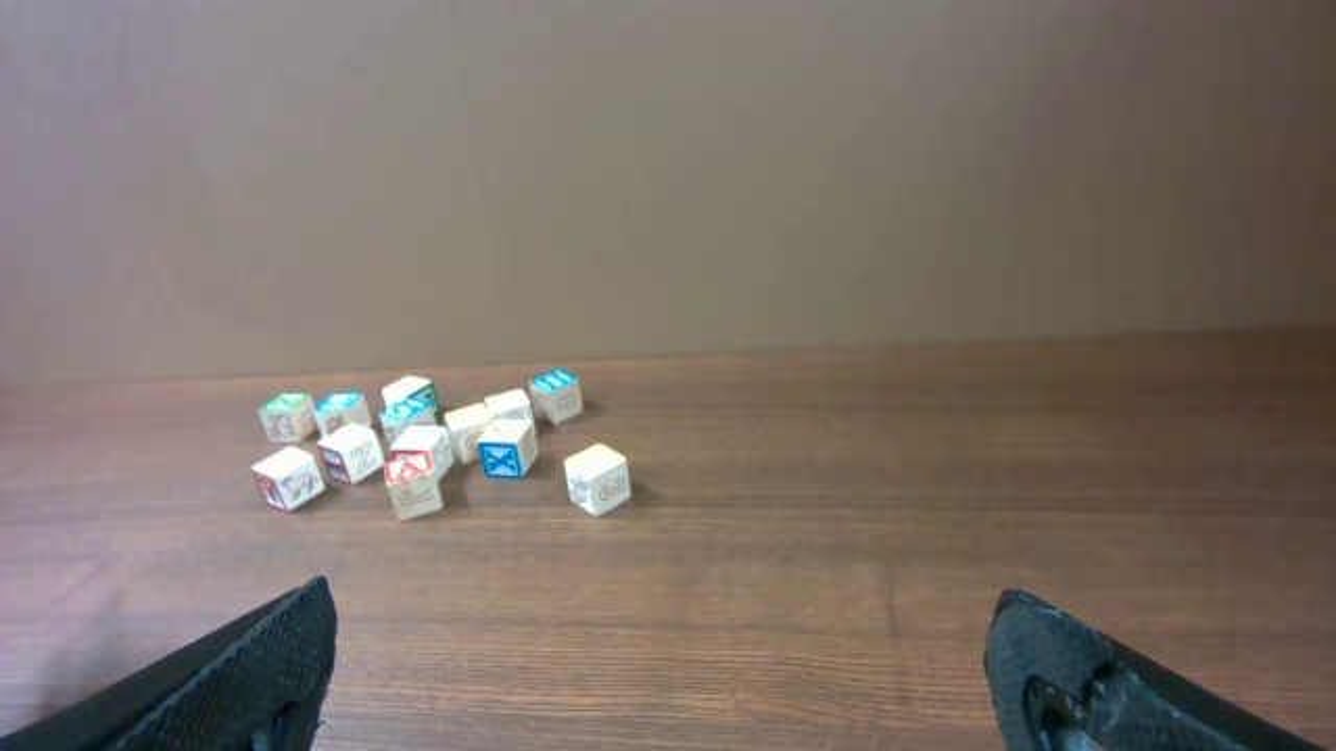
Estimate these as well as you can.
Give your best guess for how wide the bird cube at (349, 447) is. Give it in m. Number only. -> 0.040
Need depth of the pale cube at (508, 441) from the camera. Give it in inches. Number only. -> 18.0
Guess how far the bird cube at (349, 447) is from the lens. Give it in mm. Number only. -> 473
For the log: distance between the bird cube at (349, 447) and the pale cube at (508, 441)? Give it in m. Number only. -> 0.117
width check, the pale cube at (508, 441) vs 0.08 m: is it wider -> no
